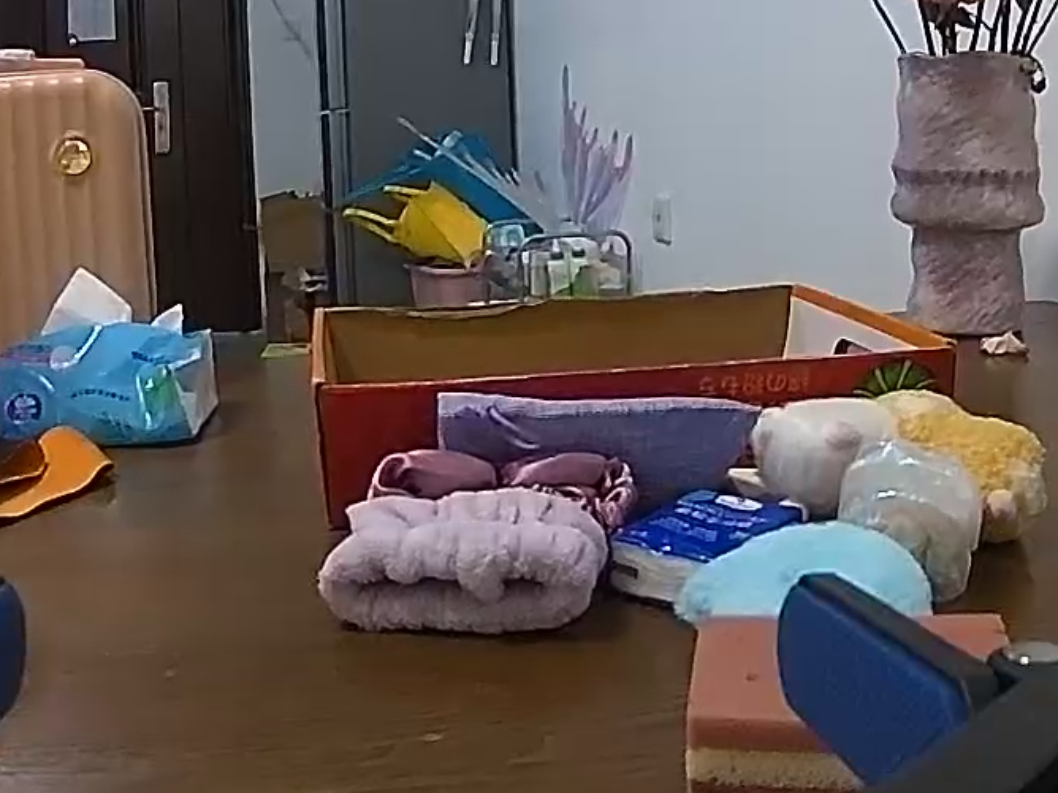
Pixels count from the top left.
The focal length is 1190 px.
With image rows numbered from the top starting at zero, is the row number of the layered sponge at (761, 735) larger than that of the lilac fuzzy headband at (463, 564)? Return JSON. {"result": "yes"}
Which way should the layered sponge at (761, 735) slide to reach the nearer side edge of the photo, left or right? Return JSON. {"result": "right"}
If you removed whichever of the lilac fuzzy headband at (463, 564) or the layered sponge at (761, 735) is further left in the image, which would remain? Return JSON. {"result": "the layered sponge"}
